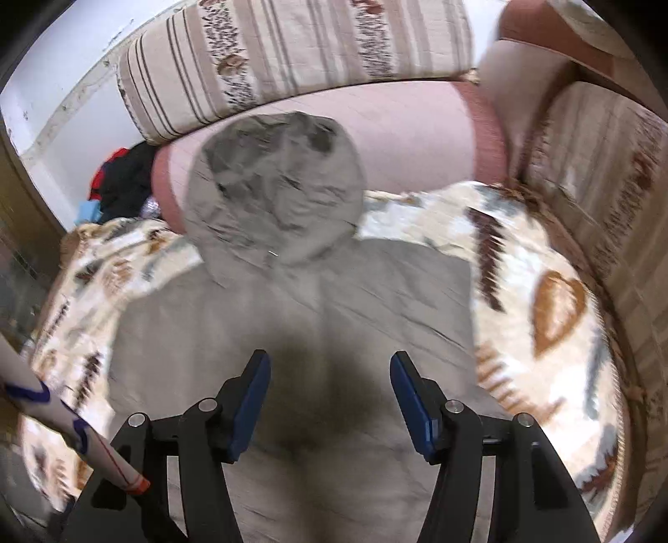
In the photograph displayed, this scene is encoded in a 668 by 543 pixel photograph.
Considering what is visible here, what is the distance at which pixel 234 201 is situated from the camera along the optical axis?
354mm

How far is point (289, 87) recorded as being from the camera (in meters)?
0.381

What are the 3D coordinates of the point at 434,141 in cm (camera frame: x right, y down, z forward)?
(19.5, -27.5, 39.6)

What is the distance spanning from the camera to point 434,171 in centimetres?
43.3

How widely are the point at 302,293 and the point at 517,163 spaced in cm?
52.6

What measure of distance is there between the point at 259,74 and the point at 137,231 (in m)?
0.465

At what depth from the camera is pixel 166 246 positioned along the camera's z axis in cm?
49.0

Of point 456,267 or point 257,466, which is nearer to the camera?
point 257,466

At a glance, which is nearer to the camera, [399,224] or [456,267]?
[456,267]

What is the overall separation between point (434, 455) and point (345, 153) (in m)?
0.362

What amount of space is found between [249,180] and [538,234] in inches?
19.73

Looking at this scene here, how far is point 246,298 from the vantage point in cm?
32.2

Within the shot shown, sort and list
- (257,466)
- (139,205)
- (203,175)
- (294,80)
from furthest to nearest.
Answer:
(139,205) > (294,80) > (203,175) > (257,466)

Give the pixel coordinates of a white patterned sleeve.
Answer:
(63, 422)

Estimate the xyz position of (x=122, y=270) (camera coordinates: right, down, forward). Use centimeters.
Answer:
(-48.6, -4.1, 45.4)

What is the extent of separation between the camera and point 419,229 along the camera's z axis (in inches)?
15.31

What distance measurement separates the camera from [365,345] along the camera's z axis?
0.269 metres

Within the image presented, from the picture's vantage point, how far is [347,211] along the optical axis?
346mm
